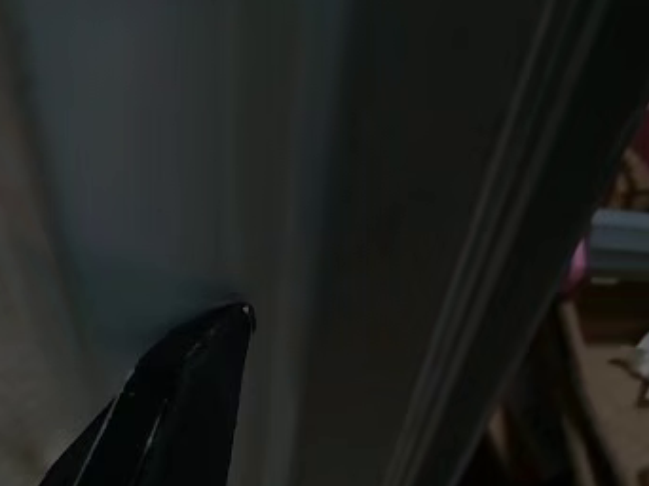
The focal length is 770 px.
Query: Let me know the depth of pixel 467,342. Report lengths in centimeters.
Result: 11.8 centimeters.
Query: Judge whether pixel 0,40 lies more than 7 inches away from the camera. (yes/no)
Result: No.
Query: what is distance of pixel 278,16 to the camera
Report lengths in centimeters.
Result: 8.3 centimeters.
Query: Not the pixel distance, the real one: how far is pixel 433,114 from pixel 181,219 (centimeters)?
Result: 3.5 centimeters.
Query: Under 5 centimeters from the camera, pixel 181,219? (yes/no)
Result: No.
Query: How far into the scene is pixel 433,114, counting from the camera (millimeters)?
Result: 87 millimeters.
